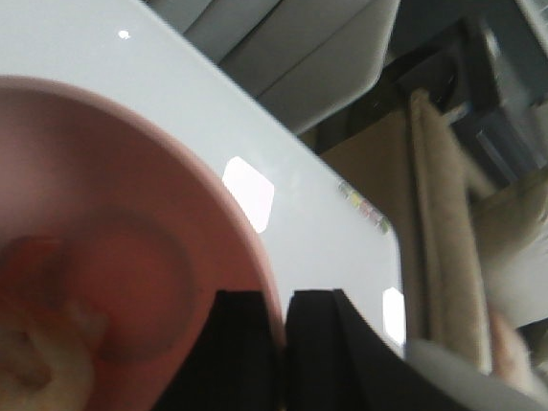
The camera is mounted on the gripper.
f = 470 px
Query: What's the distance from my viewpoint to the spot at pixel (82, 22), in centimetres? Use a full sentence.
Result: Seen from the camera, the spot at pixel (82, 22) lies at a depth of 49.1 centimetres.
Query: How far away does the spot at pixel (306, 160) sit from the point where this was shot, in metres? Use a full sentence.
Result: In camera coordinates, the spot at pixel (306, 160) has a depth of 0.720 metres.
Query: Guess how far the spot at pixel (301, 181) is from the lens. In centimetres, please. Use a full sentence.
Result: Along the camera's viewing axis, the spot at pixel (301, 181) is 68.8 centimetres out.
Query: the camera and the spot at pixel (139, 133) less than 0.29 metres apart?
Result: yes
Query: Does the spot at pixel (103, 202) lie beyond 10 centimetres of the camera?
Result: yes
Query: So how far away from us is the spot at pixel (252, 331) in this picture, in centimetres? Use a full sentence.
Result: The spot at pixel (252, 331) is at a depth of 9.8 centimetres.
